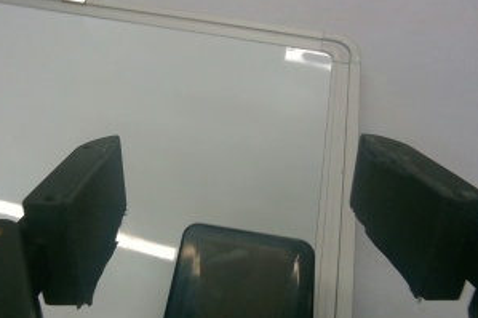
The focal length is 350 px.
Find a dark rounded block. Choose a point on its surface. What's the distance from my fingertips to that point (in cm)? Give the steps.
Where the fingertips would meet: pixel (241, 181), depth ≈ 11.2 cm
Dark rounded block: pixel (239, 288), depth ≈ 12.0 cm
Ahead = object depth - fingertip depth = 12.0 - 11.2 = 0.8 cm
Right of the fingertips ≈ 0.0 cm
Down from the fingertips ≈ 3.8 cm
Straight-line distance = √(ahead² + right² + down²) = √(0.8² + 0.0² + 3.8²) = 3.9 cm
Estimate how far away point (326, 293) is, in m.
0.15
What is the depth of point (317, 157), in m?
0.19
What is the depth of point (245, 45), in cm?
23.0
